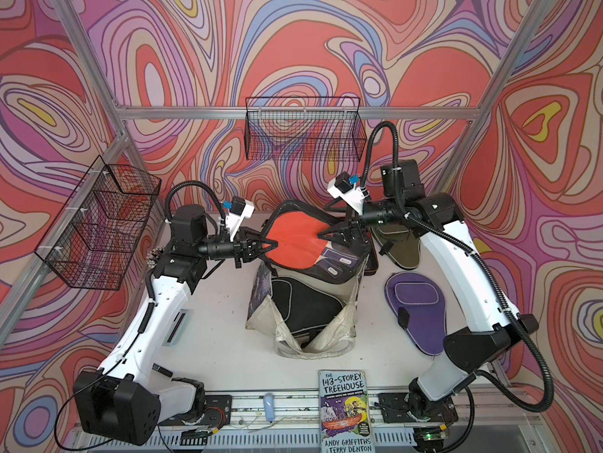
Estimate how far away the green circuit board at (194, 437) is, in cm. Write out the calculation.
Edge pixels: (179, 437), (208, 437)
True span ≈ 7.4 cm
Apparent span = 208 − 179 = 29 px
Focal length ≈ 280 px
Depth = focal length × true span ÷ apparent span = 280 × 7.4 ÷ 29 = 71.4 cm
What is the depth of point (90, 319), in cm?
79.7
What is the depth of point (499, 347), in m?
0.409
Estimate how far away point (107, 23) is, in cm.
73.2
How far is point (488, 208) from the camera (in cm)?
88.3
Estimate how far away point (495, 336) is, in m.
0.413
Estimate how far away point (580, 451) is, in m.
0.634
